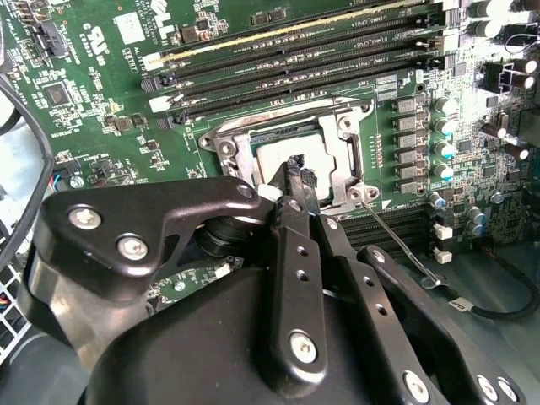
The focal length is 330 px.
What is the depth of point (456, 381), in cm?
8.3
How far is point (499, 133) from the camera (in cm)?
18.8
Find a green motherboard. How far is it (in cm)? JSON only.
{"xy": [145, 90], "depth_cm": 16.7}
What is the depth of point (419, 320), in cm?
10.0
